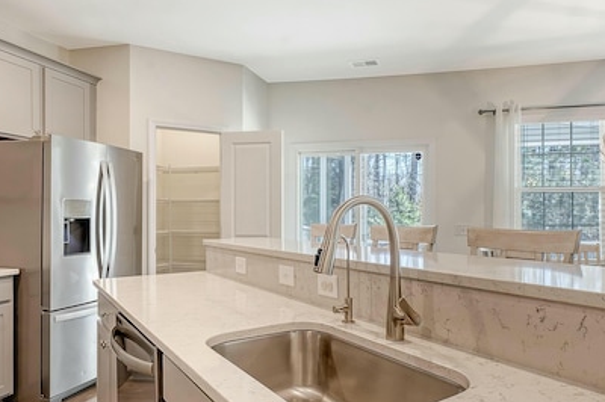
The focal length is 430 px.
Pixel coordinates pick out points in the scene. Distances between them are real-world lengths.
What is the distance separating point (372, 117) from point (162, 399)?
4.17 m

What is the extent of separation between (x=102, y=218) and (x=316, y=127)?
2624mm

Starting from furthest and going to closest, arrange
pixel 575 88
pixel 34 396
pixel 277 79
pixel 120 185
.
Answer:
pixel 277 79 → pixel 575 88 → pixel 120 185 → pixel 34 396

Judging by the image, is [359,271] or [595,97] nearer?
[359,271]

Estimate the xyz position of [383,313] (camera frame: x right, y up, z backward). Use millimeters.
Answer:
(249, -342, -1279)

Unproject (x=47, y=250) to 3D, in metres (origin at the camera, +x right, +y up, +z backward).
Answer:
(-1.62, -0.33, -2.97)

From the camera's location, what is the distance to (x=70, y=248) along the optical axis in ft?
10.2

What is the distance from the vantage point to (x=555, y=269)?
1.12 meters

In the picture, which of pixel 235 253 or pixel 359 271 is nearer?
pixel 359 271

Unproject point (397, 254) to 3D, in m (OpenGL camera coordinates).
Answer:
(0.25, -0.14, -1.12)

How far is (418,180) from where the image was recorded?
4812mm

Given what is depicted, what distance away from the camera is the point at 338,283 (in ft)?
4.83

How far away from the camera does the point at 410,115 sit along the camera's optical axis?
15.7 feet

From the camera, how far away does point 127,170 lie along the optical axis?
364cm

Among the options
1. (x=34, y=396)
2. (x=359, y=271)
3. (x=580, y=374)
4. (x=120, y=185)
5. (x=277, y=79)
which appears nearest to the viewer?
(x=580, y=374)

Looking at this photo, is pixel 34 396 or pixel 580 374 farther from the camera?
pixel 34 396

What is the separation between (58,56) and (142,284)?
9.56 feet

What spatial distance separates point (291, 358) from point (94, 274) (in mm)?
2424

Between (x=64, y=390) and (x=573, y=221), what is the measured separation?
4.62 m

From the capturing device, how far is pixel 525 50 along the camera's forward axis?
396 centimetres

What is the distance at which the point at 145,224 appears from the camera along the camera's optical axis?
4.05 meters

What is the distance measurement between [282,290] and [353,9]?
2.41m

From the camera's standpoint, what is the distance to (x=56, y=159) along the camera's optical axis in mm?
3024
